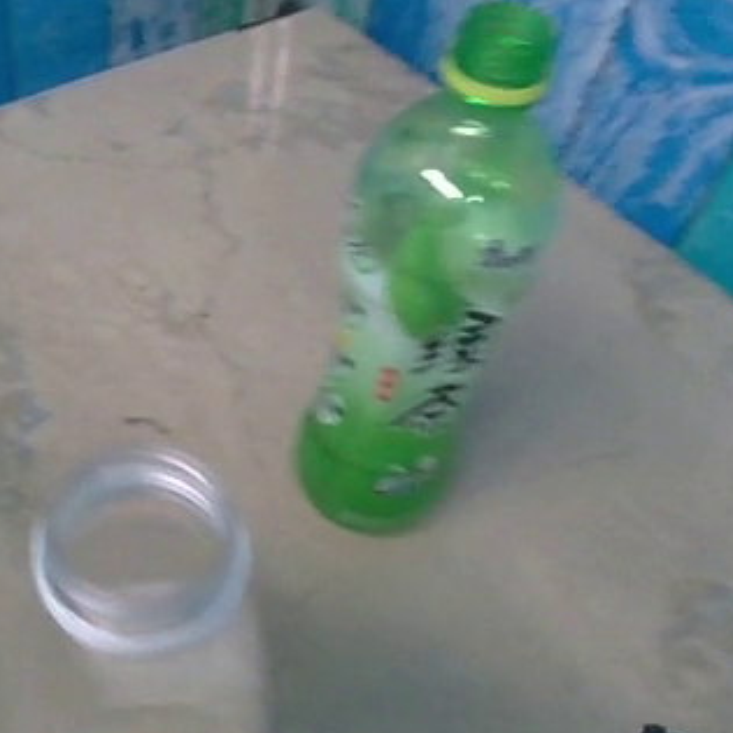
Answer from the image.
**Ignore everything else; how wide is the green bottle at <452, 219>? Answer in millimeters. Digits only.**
60

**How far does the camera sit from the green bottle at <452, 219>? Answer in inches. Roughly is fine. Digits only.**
11

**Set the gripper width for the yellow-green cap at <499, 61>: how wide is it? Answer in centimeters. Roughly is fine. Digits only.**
3

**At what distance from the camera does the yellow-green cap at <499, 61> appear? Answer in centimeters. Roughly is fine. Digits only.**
25

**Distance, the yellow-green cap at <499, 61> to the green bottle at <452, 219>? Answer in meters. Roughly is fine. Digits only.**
0.04

